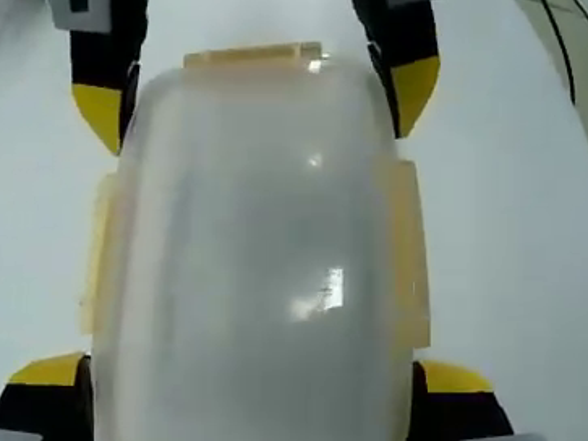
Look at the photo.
- Compare the depth of the spot at (117,104) and the spot at (446,89). Which is farther?
- the spot at (446,89)
- Which is closer to where the photo was taken from, the spot at (412,81) or the spot at (15,273)?
- the spot at (412,81)
- I'm wondering how far the spot at (60,253) is from the spot at (480,219).
- roughly 266 mm
- Please report the distance between the lens and the spot at (60,253).
- roughly 190 mm
- Estimate the camera's range to the spot at (480,219).
- roughly 182 mm
- So how far away from us is the spot at (462,244) in this picture?
- roughly 178 mm
